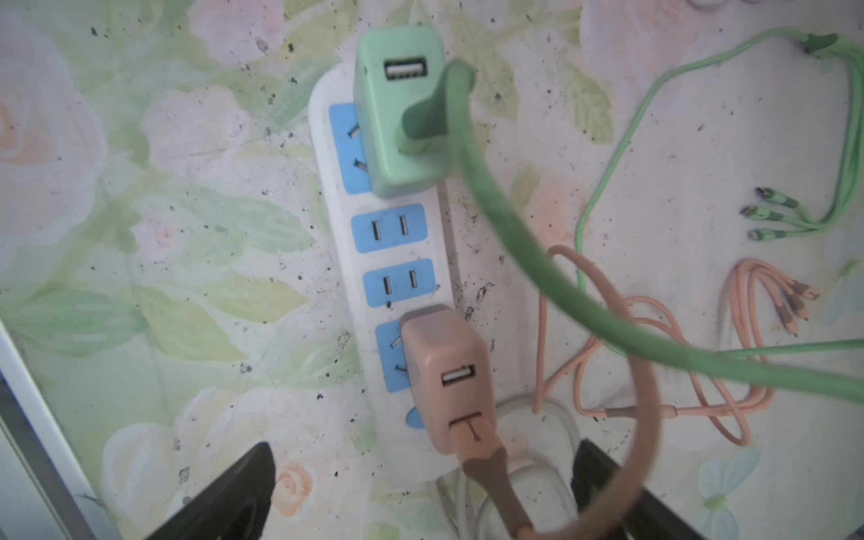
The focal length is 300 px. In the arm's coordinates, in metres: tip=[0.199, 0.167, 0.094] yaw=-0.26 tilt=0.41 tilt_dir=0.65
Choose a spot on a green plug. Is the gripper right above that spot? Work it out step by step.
Green plug: pixel (401, 112)
Where the gripper would land: (397, 378)
Error right in the picture ≈ -0.005 m
Error up in the picture ≈ 0.099 m
Picture right, in the arm's axes = (cos(yaw), sin(yaw)) = (cos(-0.26), sin(-0.26)) = (0.966, -0.257)
Picture up, in the arm's axes = (-sin(yaw), cos(yaw)) = (0.257, 0.966)
Move = error right × picture right + error up × picture up = -0.005 × (0.966, -0.257) + 0.099 × (0.257, 0.966) = (0.021, 0.097) m
New position = tip + move = (0.199, 0.167) + (0.021, 0.097) = (0.220, 0.264) m
Length of the move = √(0.021² + 0.097²) = 0.099 m
Lined up (within 0.02 m)? 0.099 ≥ 0.02, so no
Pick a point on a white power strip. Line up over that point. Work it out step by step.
White power strip: pixel (398, 243)
Where the gripper would land: (397, 378)
Error right in the picture ≈ 0.001 m
Error up in the picture ≈ 0.060 m
Picture right, in the arm's axes = (cos(yaw), sin(yaw)) = (cos(-0.26), sin(-0.26)) = (0.966, -0.257)
Picture up, in the arm's axes = (-sin(yaw), cos(yaw)) = (0.257, 0.966)
Move = error right × picture right + error up × picture up = 0.001 × (0.966, -0.257) + 0.060 × (0.257, 0.966) = (0.016, 0.058) m
New position = tip + move = (0.199, 0.167) + (0.016, 0.058) = (0.215, 0.225) m
Length of the move = √(0.016² + 0.058²) = 0.060 m
Lined up already (within 0.02 m)? 0.060 ≥ 0.02, so no
